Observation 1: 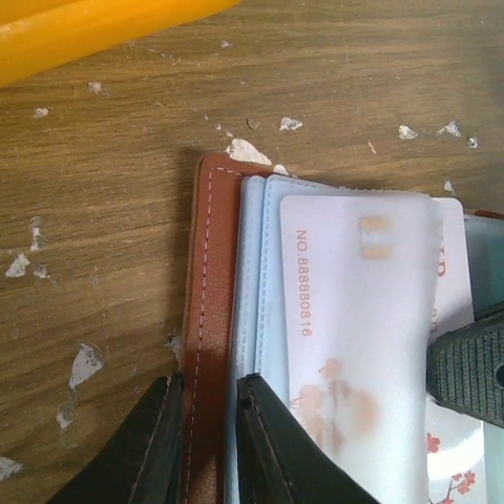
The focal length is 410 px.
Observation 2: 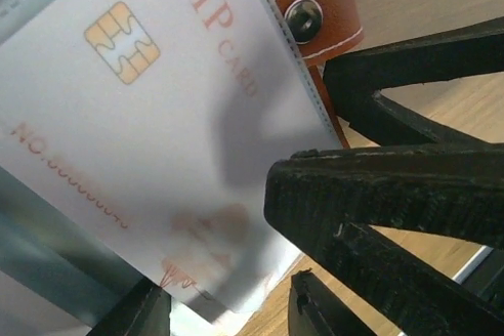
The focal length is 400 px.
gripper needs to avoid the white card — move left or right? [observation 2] right
